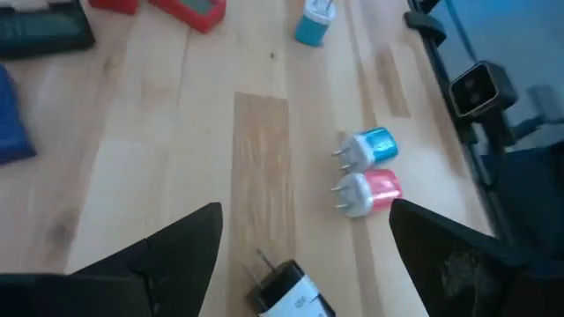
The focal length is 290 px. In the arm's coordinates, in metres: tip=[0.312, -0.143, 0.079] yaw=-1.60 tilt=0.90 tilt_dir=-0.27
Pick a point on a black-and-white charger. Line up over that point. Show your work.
Black-and-white charger: at (291, 294)
Spot straight below the gripper: (260, 256)
Offset right in the image ≈ 0.011 m
Offset up in the image ≈ -0.025 m
Image right, in the arm's axes = (cos(yaw), sin(yaw)) = (cos(-1.60), sin(-1.60)) = (-0.029, -1.000)
Image up, in the arm's axes = (-sin(yaw), cos(yaw)) = (1.000, -0.029)
Move = offset right × image right + offset up × image up = 0.011 × (-0.029, -1.000) + (-0.025) × (1.000, -0.029) = (-0.025, -0.010) m
New position = tip + move = (0.312, -0.143) + (-0.025, -0.010) = (0.287, -0.153) m
Distance to move = √((-0.025)² + (-0.010)²) = 0.027 m
Lined up before the move (within 0.02 m)? 0.027 ≥ 0.02, so no
